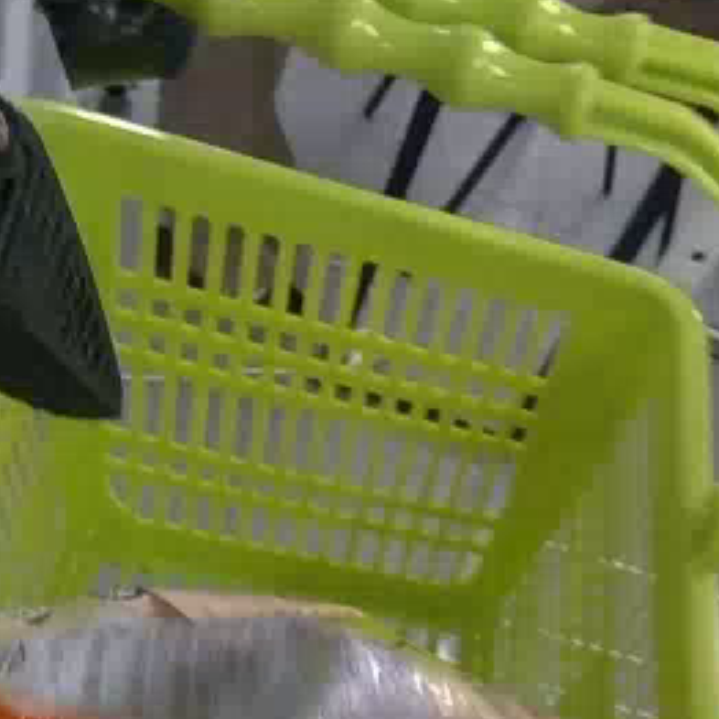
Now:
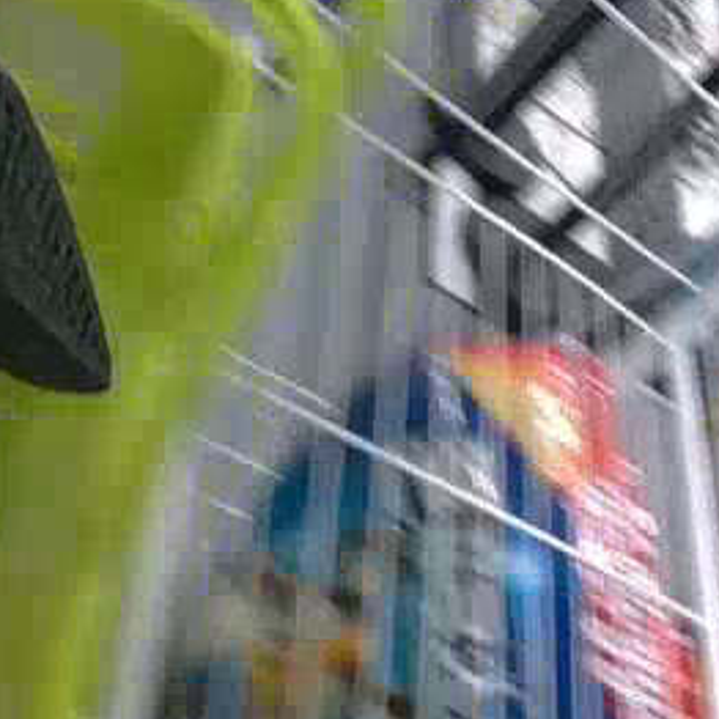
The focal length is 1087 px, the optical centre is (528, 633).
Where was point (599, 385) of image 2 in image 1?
out of view
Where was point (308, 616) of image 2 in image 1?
out of view
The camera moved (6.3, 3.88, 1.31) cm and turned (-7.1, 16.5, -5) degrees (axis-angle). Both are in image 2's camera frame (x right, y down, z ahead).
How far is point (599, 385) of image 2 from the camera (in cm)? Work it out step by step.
Same point in image 1: out of view, so can't triangulate
Estimated depth ≈ 53.0 cm
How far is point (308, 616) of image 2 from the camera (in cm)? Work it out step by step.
Same point in image 1: out of view, so can't triangulate
Estimated depth ≈ 46.5 cm
